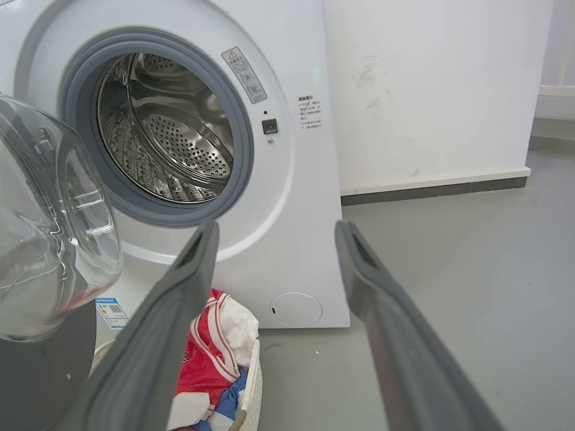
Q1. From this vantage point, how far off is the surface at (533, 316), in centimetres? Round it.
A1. 64 centimetres

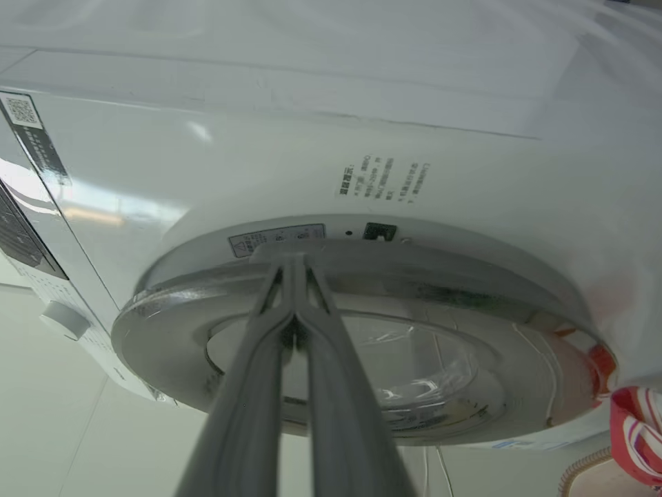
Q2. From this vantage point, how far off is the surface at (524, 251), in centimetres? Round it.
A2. 24 centimetres

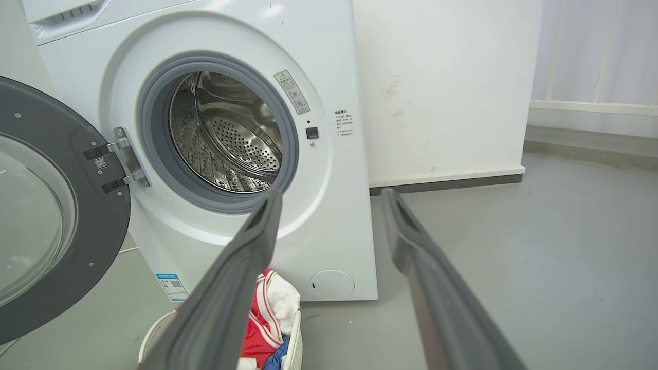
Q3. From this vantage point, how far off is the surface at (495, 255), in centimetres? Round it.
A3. 76 centimetres

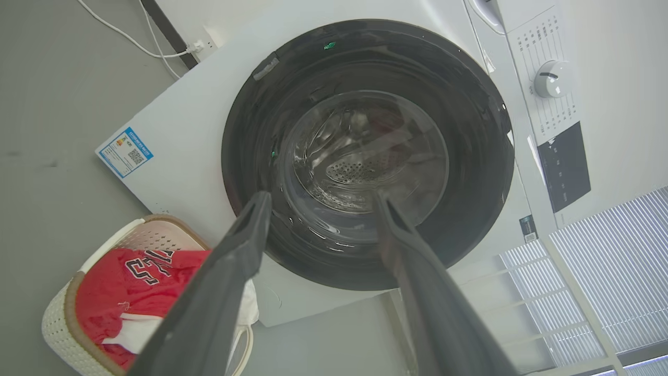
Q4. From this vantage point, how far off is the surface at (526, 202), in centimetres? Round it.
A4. 48 centimetres

